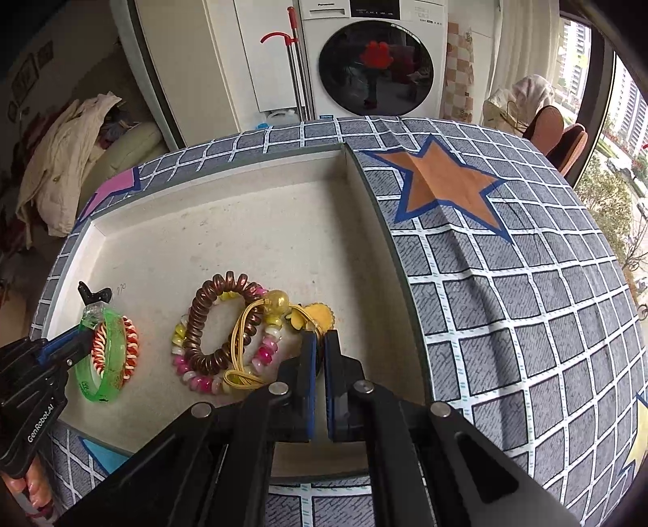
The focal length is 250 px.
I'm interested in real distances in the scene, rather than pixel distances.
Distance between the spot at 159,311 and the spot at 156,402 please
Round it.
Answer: It's about 7 cm.
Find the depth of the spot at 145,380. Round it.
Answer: Its depth is about 12 cm.
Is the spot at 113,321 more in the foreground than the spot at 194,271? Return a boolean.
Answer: true
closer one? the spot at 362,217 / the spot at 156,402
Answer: The spot at 156,402 is nearer.
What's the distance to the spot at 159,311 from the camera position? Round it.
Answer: Approximately 15 cm.
